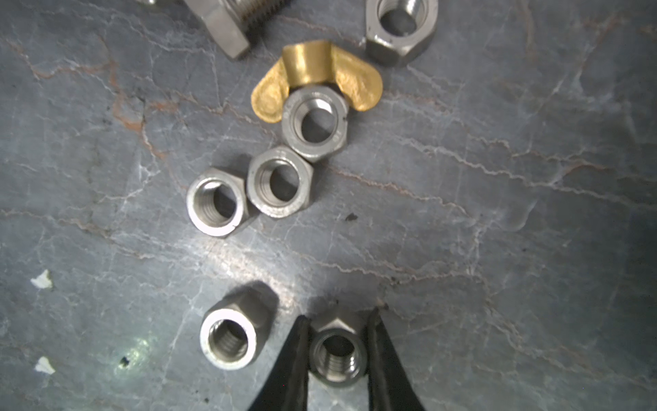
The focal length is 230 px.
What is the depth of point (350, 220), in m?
0.096
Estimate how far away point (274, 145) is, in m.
0.097
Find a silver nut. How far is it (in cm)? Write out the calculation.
Position in the image: (393, 46)
Opposite edges: (366, 32), (434, 32)
Span in pixels = 434 - 366 = 68 px
Real span ≈ 2.3 cm
Depth = focal length × real span / span in pixels = 230 × 2.3 / 68 = 7.8 cm
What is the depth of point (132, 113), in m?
0.101
